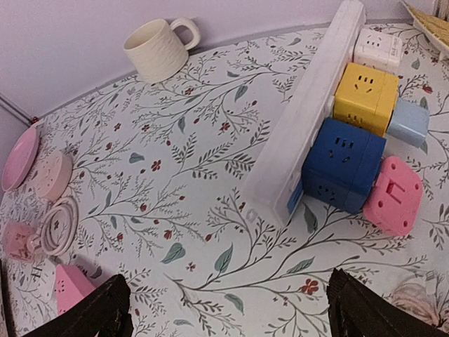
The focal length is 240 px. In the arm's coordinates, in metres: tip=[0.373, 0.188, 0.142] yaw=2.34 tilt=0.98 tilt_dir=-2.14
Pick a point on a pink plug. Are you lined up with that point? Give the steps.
Pink plug: pixel (391, 205)
Spot straight below the gripper: (274, 285)
Gap right in the image ≈ 0.117 m
Gap up in the image ≈ 0.053 m
Image right, in the arm's axes = (cos(yaw), sin(yaw)) = (cos(2.34), sin(2.34)) = (-0.696, 0.718)
Image up, in the arm's axes = (-sin(yaw), cos(yaw)) = (-0.718, -0.696)
Move = gap right × image right + gap up × image up = 0.117 × (-0.696, 0.718) + 0.053 × (-0.718, -0.696) = (-0.119, 0.047) m
Target = tip + move = (0.373, 0.188) + (-0.119, 0.047) = (0.254, 0.235) m
Length of the move = √((-0.119)² + 0.047²) = 0.128 m
Lined up (within 0.02 m)? 0.128 ≥ 0.02, so no
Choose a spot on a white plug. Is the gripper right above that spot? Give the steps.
White plug: pixel (377, 50)
Spot straight below the gripper: (274, 285)
Gap right in the image ≈ 0.161 m
Gap up in the image ≈ 0.216 m
Image right, in the arm's axes = (cos(yaw), sin(yaw)) = (cos(2.34), sin(2.34)) = (-0.696, 0.718)
Image up, in the arm's axes = (-sin(yaw), cos(yaw)) = (-0.718, -0.696)
Move = gap right × image right + gap up × image up = 0.161 × (-0.696, 0.718) + 0.216 × (-0.718, -0.696) = (-0.267, -0.035) m
Target = tip + move = (0.373, 0.188) + (-0.267, -0.035) = (0.106, 0.153) m
Length of the move = √((-0.267)² + (-0.035)²) = 0.269 m
Lined up (within 0.02 m)? 0.269 ≥ 0.02, so no
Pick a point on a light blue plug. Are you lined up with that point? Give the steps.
Light blue plug: pixel (409, 123)
Spot straight below the gripper: (274, 285)
Gap right in the image ≈ 0.162 m
Gap up in the image ≈ 0.126 m
Image right, in the arm's axes = (cos(yaw), sin(yaw)) = (cos(2.34), sin(2.34)) = (-0.696, 0.718)
Image up, in the arm's axes = (-sin(yaw), cos(yaw)) = (-0.718, -0.696)
Move = gap right × image right + gap up × image up = 0.162 × (-0.696, 0.718) + 0.126 × (-0.718, -0.696) = (-0.203, 0.029) m
Target = tip + move = (0.373, 0.188) + (-0.203, 0.029) = (0.170, 0.217) m
Length of the move = √((-0.203)² + 0.029²) = 0.205 m
Lined up (within 0.02 m)? 0.205 ≥ 0.02, so no
